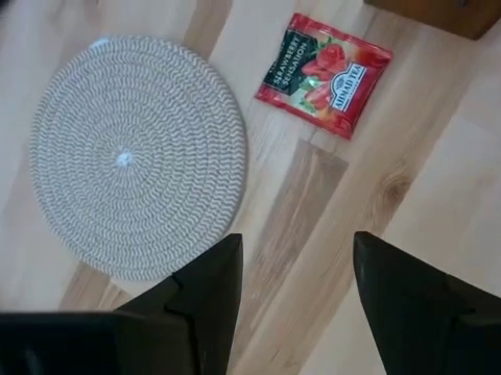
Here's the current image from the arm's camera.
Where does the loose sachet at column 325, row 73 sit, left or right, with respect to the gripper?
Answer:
Right, as far as I can tell.
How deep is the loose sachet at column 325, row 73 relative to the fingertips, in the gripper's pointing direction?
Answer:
5.9 in in the pointing direction.
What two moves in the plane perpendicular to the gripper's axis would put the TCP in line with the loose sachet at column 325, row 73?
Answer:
Go 1.1 in right and 2.1 in up.
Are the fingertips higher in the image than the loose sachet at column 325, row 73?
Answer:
No.
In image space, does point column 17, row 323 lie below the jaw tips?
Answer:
Yes.
